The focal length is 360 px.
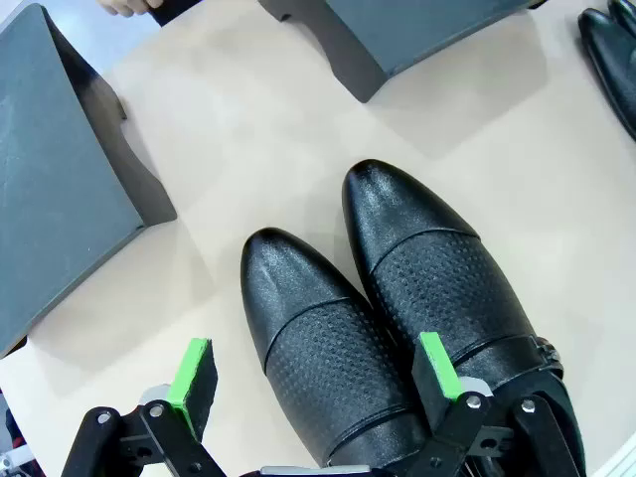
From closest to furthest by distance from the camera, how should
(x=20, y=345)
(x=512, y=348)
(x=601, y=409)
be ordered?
(x=512, y=348) → (x=601, y=409) → (x=20, y=345)

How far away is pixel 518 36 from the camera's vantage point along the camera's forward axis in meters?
0.261

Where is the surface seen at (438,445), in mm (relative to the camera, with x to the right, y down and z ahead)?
(30, 50, 76)

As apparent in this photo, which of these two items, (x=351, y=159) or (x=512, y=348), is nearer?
(x=512, y=348)

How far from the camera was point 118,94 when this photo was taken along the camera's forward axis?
0.293 m

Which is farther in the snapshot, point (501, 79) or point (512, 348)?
point (501, 79)

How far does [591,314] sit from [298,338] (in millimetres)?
232

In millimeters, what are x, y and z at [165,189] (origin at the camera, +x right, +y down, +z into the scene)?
(-123, -44, 272)

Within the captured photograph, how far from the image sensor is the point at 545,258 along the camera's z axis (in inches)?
9.29

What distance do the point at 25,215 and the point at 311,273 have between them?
8.12 inches

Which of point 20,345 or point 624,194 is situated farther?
point 20,345

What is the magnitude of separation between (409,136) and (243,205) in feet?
0.443

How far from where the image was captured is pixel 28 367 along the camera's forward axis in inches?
10.35

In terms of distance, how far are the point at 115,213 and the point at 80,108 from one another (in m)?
0.081

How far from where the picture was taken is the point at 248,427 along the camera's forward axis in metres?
0.240

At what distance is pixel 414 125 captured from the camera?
259 millimetres

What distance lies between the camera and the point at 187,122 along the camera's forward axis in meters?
0.279

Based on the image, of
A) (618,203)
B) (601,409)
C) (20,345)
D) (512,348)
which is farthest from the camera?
(20,345)

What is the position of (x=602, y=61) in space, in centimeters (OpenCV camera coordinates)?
(27.1, -17.4, 23.0)

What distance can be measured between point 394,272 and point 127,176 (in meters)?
0.185

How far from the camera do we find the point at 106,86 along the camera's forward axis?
10.81 inches

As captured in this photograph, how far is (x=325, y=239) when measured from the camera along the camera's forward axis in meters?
0.253

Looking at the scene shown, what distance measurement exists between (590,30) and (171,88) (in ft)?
1.329
